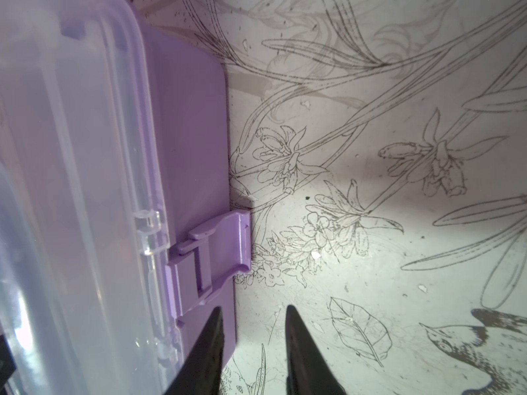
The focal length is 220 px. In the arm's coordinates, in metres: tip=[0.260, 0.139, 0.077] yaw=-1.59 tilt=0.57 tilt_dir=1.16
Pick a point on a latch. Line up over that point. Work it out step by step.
Latch: at (211, 257)
Going straight down, the gripper lands at: (307, 248)
Error right in the image ≈ -0.047 m
Error up in the image ≈ 0.002 m
Image right, in the arm's axes = (cos(yaw), sin(yaw)) = (cos(-1.59), sin(-1.59)) = (-0.019, -1.000)
Image up, in the arm's axes = (-sin(yaw), cos(yaw)) = (1.000, -0.019)
Move = error right × image right + error up × image up = -0.047 × (-0.019, -1.000) + 0.002 × (1.000, -0.019) = (0.003, 0.047) m
New position = tip + move = (0.260, 0.139) + (0.003, 0.047) = (0.263, 0.186) m
Distance to move = √(0.003² + 0.047²) = 0.047 m
Lined up to begin with (within 0.02 m)? 0.047 ≥ 0.02, so no
